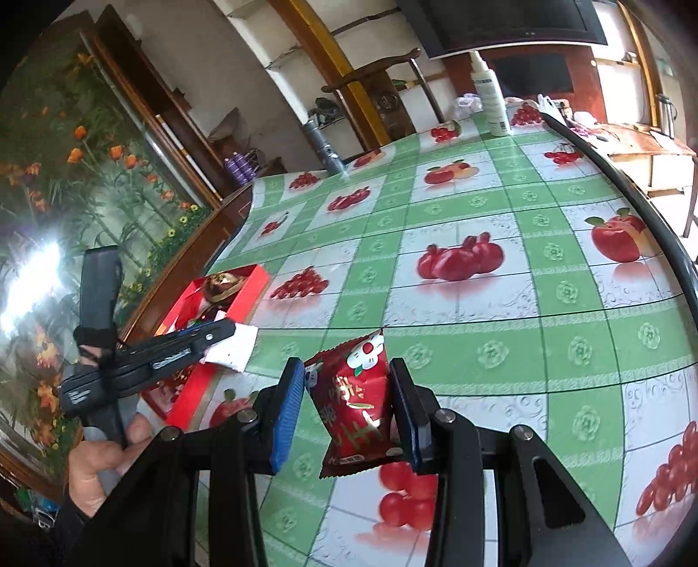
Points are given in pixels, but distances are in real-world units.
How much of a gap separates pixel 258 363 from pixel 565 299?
30.1 cm

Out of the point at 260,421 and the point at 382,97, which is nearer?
the point at 260,421

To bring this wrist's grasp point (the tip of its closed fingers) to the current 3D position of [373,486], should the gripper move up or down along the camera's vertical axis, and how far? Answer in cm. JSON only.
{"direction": "down", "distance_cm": 8.7}

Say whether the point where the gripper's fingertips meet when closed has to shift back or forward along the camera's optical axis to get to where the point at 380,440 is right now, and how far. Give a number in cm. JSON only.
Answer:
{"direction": "back", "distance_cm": 4.1}

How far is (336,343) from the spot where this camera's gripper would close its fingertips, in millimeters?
117

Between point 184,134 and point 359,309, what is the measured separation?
1786mm

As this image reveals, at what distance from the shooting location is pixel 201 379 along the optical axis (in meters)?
0.289

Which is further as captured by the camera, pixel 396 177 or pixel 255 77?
pixel 255 77

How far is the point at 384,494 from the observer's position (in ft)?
0.442

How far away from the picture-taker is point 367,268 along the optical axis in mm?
298

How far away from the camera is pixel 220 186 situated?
5.049ft

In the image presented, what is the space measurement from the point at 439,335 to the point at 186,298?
510 mm

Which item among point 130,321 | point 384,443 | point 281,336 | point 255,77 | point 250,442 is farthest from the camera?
point 255,77

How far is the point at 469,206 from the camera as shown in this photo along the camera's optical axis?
283 mm

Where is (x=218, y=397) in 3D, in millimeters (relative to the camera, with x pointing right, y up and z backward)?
(-148, -119, -271)

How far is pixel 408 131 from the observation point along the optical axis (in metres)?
0.958

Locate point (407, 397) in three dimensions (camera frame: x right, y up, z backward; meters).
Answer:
(0.021, -0.034, -0.084)

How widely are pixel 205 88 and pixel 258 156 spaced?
0.728m

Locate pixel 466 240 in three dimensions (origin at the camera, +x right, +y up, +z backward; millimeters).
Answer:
(122, 55, -250)

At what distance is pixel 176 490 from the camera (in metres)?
0.042

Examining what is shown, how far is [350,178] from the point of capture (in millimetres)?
543

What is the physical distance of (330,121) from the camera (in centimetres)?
129.6

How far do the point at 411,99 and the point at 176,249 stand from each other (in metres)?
1.511

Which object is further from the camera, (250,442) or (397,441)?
(397,441)

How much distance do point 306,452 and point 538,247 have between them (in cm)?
26.5

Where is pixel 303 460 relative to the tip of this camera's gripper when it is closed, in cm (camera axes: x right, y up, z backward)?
(-3.3, -9.0, -4.7)

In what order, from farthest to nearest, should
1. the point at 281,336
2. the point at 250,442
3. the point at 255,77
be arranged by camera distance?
1. the point at 255,77
2. the point at 281,336
3. the point at 250,442
